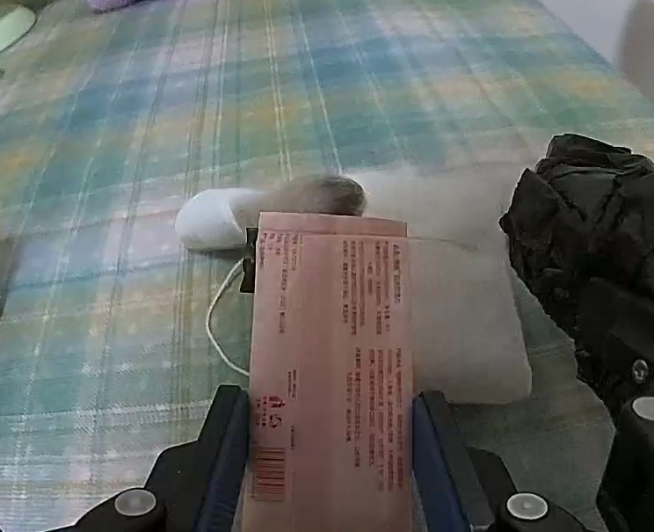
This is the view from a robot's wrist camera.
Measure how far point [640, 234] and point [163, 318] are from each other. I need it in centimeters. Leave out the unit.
16.4

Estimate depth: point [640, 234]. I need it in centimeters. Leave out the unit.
11.4

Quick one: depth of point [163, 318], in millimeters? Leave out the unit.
200

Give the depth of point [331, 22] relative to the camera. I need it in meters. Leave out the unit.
0.382

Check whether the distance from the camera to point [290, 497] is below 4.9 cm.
no

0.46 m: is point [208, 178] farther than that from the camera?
no

